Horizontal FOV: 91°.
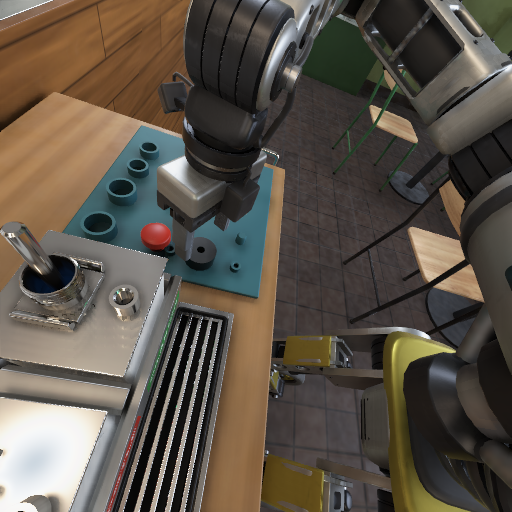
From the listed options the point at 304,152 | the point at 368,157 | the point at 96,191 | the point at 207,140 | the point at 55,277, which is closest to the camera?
the point at 55,277

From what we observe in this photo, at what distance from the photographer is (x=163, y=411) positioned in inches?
10.16

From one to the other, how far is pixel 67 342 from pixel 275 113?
266.9 cm

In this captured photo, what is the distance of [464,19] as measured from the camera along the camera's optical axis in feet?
0.881

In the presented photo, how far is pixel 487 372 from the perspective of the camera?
193mm

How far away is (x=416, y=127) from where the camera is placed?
332.5 centimetres

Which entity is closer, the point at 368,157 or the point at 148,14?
the point at 148,14

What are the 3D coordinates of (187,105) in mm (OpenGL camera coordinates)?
(-52, 114, -188)

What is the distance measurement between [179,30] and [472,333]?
5.090 feet

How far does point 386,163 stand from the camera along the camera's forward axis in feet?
8.247

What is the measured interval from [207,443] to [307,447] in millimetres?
962

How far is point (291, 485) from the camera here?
43.1 cm

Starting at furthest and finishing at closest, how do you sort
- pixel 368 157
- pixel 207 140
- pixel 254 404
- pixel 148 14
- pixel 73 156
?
1. pixel 368 157
2. pixel 148 14
3. pixel 73 156
4. pixel 254 404
5. pixel 207 140

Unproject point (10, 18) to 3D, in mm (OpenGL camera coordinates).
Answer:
(-410, 397, -416)

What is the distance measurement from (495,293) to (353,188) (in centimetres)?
209.9

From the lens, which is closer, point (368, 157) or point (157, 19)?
point (157, 19)

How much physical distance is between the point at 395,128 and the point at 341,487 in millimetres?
2155

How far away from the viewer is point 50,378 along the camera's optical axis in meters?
0.198

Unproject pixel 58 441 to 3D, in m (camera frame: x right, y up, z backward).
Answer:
(-0.113, -0.107, -0.143)

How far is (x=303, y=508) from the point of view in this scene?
1.322 ft

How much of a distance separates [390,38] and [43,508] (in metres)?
0.494

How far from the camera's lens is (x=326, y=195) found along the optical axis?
1.931 metres

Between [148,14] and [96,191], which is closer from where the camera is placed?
[96,191]
